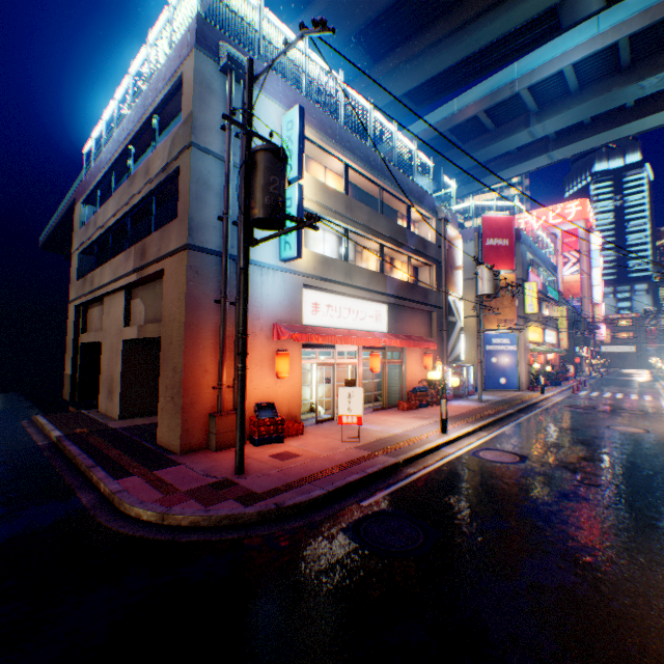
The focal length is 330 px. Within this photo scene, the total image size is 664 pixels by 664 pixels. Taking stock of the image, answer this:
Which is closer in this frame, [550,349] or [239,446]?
[239,446]

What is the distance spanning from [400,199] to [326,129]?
247 inches

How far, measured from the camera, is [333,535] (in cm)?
540

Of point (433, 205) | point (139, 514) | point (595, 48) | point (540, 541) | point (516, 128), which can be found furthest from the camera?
point (516, 128)

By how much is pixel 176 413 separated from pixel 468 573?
7865 mm

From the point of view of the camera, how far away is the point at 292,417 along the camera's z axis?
11.9 m

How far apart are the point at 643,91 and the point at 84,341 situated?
42834 mm

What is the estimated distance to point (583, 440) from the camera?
11609mm

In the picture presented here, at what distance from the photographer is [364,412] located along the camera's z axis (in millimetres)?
15648

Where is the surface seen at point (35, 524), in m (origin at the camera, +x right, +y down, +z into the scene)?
(-5.07, 3.29, 5.68)

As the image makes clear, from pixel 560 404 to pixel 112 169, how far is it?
90.3ft

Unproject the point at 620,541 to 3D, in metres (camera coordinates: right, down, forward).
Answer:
(4.63, 3.35, 5.32)

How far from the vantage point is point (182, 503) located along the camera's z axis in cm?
604

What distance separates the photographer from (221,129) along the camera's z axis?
10.3m

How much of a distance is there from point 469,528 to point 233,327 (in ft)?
26.1

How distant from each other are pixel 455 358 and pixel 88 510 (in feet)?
68.0

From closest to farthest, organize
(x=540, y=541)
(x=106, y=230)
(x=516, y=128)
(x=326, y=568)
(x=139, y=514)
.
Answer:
(x=326, y=568), (x=540, y=541), (x=139, y=514), (x=106, y=230), (x=516, y=128)

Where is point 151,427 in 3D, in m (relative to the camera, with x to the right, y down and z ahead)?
(-6.55, 3.49, 12.08)

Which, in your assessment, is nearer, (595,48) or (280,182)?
(280,182)

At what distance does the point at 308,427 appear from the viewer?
12281mm

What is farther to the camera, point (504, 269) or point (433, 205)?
point (504, 269)

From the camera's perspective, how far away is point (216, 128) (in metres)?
10.1

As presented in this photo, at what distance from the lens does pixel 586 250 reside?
63281mm
